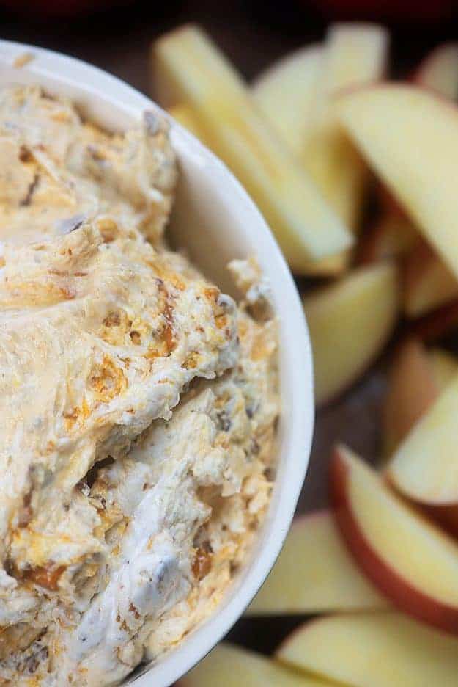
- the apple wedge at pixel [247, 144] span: 6.3 cm
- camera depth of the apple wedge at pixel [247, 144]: 26.4 cm
